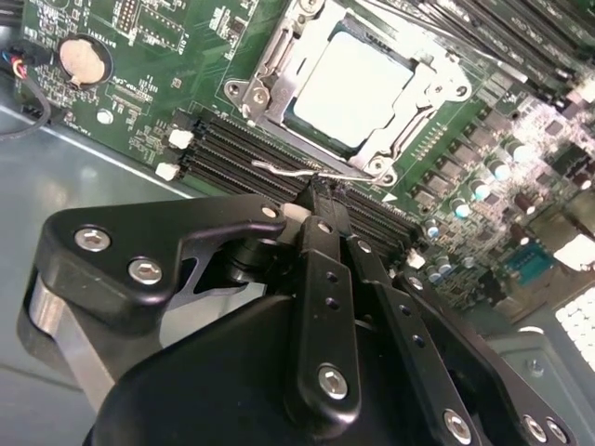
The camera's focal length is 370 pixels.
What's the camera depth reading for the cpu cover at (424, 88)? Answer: Approximately 16.9 centimetres.
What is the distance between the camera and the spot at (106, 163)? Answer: The spot at (106, 163) sits about 19.5 centimetres away.
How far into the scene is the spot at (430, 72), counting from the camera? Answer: Roughly 16.5 centimetres from the viewpoint.
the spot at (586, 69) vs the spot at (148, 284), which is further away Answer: The spot at (586, 69) is the farther one.
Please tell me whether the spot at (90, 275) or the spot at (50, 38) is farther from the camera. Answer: The more distant is the spot at (50, 38).
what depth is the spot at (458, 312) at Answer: The camera is 26.3 centimetres from the spot at (458, 312).
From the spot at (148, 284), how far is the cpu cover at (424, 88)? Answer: It comes to 15.2 centimetres.
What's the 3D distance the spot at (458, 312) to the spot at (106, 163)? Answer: About 24.7 centimetres.
